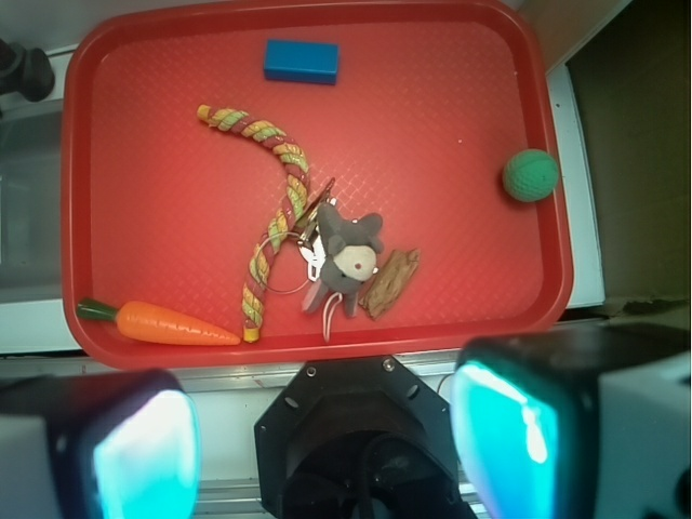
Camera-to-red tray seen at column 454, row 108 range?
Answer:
Roughly 31.3 cm
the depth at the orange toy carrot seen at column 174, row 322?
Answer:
Roughly 28.2 cm
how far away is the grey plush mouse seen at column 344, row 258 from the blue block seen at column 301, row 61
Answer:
Roughly 17.7 cm
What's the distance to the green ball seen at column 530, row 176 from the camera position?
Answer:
Roughly 28.3 cm
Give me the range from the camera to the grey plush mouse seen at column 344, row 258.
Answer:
Roughly 27.4 cm
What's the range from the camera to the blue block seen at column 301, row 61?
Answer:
Roughly 30.1 cm
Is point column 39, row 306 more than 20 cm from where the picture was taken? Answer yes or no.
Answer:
Yes
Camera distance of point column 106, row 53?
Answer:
Roughly 30.6 cm
